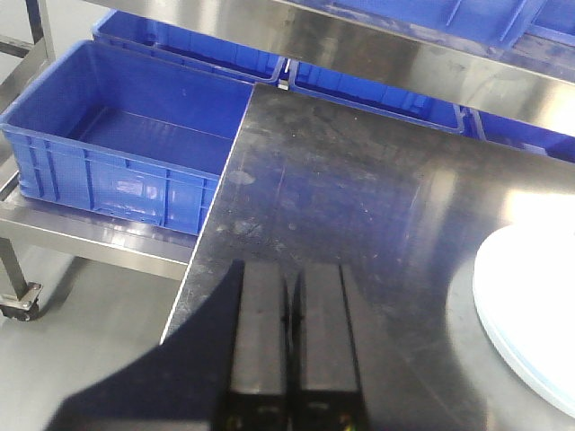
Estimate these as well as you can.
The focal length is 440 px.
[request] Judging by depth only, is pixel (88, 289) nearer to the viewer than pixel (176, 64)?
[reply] no
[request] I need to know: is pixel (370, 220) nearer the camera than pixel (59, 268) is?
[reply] yes
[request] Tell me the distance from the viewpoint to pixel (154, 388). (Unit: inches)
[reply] around 2.6 in
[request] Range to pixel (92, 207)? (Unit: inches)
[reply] around 33.3 in
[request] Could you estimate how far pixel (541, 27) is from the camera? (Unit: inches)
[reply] around 22.7 in
